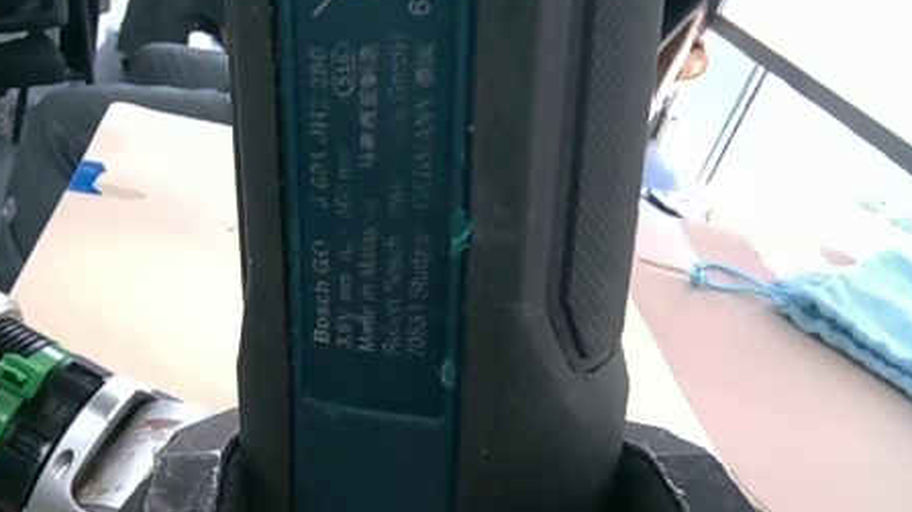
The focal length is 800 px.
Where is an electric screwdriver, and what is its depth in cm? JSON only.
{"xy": [441, 115], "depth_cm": 5.9}
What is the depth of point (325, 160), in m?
0.062
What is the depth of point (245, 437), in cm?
7.6
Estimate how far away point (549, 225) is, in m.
0.062
